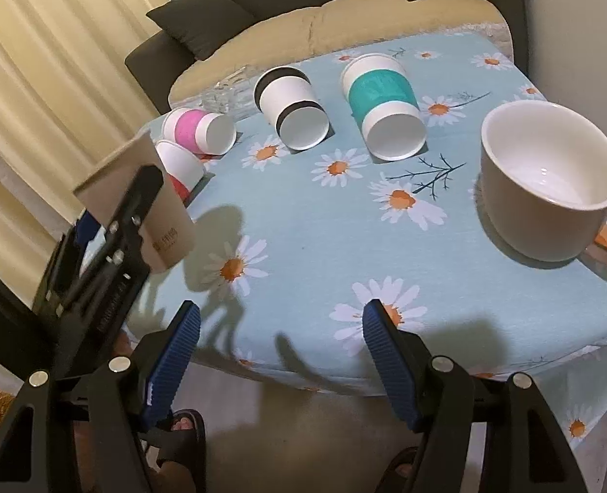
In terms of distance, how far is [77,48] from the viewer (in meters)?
0.72

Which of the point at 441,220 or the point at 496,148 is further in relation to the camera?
the point at 441,220

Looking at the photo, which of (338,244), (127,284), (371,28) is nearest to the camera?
(127,284)

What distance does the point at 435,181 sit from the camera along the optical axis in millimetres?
221

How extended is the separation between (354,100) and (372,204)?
0.10 m

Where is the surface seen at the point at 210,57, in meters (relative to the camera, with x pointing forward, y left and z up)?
(0.888, 0.328, 0.687)

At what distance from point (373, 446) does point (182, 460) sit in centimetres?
39.4

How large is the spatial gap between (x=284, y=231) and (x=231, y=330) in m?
0.09

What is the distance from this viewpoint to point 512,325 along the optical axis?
141 millimetres

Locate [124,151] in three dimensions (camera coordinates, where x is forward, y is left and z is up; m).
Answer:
(0.150, 0.107, 0.057)

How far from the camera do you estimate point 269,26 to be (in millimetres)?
874

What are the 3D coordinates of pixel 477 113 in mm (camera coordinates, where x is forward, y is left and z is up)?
(246, -181, 131)

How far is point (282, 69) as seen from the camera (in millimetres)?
304

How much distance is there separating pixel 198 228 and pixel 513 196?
281 mm

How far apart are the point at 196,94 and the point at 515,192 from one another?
1.00m

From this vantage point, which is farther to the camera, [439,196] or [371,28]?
[371,28]

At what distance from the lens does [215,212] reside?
0.30 metres

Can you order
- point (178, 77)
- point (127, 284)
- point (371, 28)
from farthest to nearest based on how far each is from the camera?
point (178, 77) → point (371, 28) → point (127, 284)

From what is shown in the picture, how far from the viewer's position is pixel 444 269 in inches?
7.06

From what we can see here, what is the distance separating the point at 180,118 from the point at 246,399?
56.7 centimetres

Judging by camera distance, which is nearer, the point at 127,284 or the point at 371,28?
the point at 127,284

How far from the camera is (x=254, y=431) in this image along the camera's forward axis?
0.54 m

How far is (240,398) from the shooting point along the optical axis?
594mm
